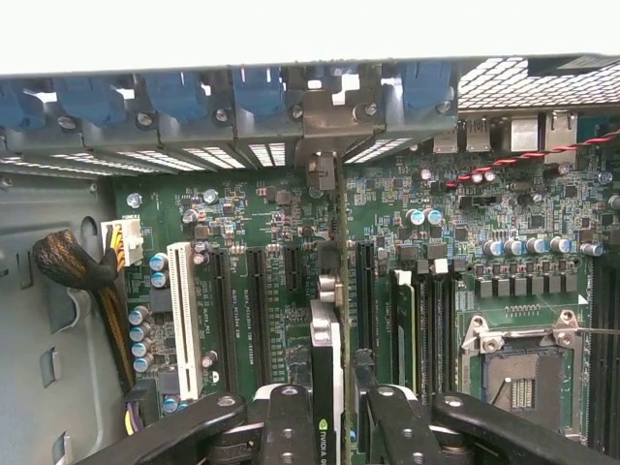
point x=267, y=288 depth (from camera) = 21.9 cm
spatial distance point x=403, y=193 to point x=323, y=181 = 8.5 cm
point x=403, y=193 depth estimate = 21.8 cm
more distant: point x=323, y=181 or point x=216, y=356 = Point x=216, y=356
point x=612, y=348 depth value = 22.9 cm
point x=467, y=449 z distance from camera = 9.2 cm
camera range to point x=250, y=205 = 21.4 cm
